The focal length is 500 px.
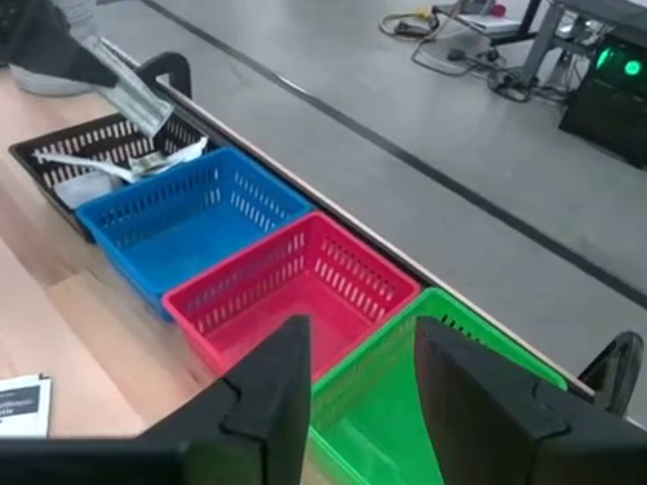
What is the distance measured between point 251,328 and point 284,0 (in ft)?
11.950

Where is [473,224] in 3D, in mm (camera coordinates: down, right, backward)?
(-73, 592, -1980)

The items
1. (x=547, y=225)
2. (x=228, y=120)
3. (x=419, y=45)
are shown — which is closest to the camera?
(x=547, y=225)

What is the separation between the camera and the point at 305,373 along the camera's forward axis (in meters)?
0.087

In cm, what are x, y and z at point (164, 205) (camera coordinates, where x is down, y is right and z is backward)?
(-3.2, -14.0, -43.6)

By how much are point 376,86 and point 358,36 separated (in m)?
0.697

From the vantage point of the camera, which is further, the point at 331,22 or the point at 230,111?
the point at 331,22

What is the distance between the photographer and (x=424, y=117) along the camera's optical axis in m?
2.578

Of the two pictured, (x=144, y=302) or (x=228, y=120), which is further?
(x=228, y=120)

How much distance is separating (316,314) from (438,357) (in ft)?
1.062

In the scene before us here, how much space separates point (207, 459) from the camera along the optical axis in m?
0.038

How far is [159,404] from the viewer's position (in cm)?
33.6

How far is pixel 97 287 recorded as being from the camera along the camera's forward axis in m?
0.398

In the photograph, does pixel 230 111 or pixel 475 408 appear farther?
pixel 230 111

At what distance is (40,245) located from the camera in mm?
422

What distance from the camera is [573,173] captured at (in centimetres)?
237.7

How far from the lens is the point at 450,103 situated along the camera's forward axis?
2736 millimetres

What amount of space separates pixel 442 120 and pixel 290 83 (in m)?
0.820

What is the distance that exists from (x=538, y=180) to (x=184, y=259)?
2.167 metres

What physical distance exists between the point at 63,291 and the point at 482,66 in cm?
315.3

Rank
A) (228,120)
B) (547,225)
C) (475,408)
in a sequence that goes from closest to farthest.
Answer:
(475,408)
(547,225)
(228,120)

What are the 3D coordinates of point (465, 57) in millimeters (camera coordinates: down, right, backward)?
(-1168, 900, -3176)

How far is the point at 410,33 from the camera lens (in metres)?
3.341
